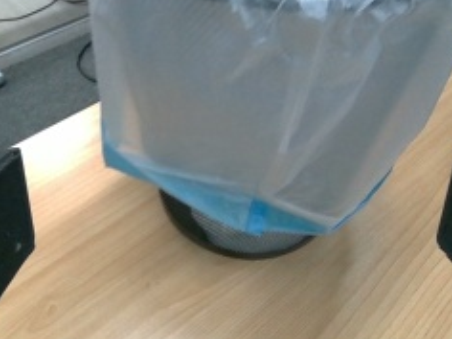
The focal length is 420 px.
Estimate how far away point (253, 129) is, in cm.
22.2
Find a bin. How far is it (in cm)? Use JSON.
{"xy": [278, 43], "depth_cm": 18.1}
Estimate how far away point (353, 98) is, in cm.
21.6
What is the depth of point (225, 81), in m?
0.200
